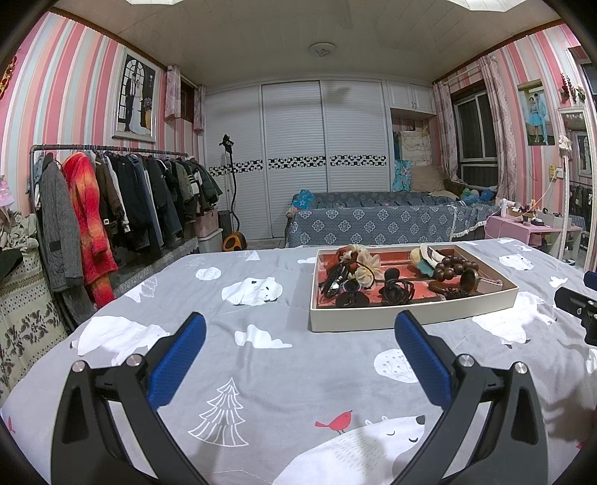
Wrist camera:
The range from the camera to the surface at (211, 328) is 0.3 m.
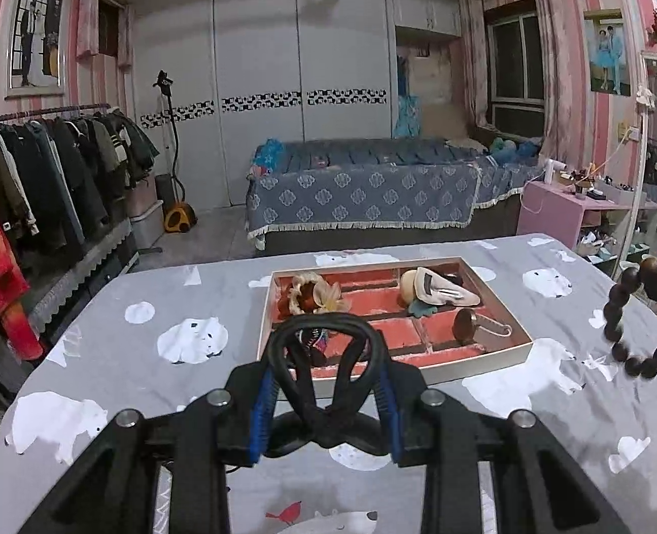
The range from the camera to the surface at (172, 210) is 2.9 m.
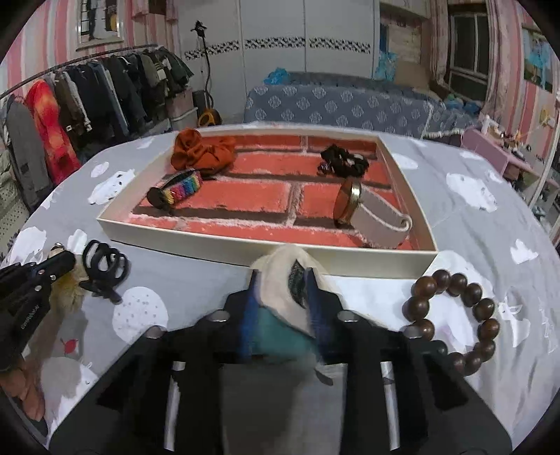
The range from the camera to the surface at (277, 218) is 0.2 m.
